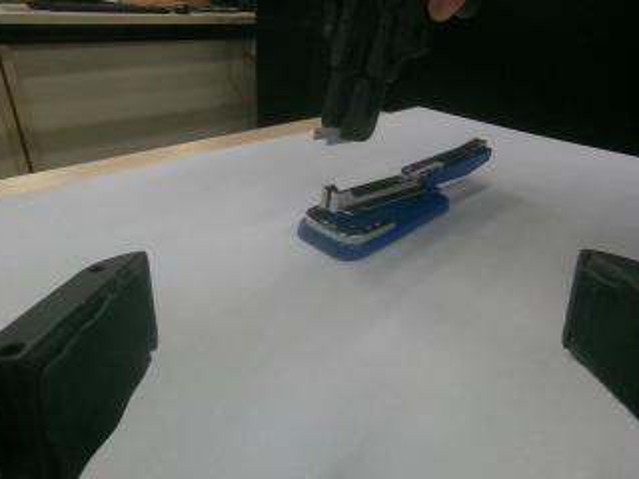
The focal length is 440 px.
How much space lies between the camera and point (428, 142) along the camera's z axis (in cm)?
54.0

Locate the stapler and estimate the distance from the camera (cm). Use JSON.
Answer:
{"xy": [390, 200], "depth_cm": 32.1}

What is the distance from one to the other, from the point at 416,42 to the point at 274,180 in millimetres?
185

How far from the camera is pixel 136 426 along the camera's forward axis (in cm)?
17.3

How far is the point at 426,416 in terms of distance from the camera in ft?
0.61

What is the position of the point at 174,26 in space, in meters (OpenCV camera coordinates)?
(-0.461, -0.676, 1.365)

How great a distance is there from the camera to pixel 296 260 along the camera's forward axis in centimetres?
28.6

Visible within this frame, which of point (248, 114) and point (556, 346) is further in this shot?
point (248, 114)

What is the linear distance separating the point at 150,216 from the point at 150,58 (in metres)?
1.36

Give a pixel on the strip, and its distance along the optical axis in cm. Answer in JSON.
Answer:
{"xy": [332, 132], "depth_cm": 28.6}

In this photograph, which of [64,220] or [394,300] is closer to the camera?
[394,300]

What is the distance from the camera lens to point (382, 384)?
199 millimetres

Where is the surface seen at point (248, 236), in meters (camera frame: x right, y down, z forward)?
(-0.051, -0.002, 0.310)

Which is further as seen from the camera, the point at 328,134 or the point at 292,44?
the point at 292,44

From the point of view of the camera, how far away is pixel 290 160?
0.45 metres

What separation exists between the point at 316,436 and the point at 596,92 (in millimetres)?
883

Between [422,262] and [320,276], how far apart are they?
0.237 feet

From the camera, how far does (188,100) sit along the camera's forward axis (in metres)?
1.61

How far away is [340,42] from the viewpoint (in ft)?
0.93
